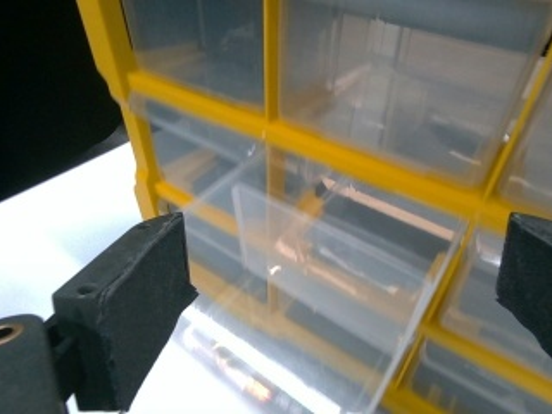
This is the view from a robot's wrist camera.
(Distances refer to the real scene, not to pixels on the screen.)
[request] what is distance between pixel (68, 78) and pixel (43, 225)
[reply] about 54.0 cm
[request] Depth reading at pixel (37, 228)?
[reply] about 46.4 cm
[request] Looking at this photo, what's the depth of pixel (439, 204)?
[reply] about 17.4 cm
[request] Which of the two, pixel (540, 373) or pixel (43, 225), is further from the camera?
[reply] pixel (43, 225)
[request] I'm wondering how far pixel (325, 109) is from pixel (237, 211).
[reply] about 7.5 cm
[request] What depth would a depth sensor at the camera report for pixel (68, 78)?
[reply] about 87.1 cm
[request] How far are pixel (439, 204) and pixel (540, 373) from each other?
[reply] about 11.8 cm
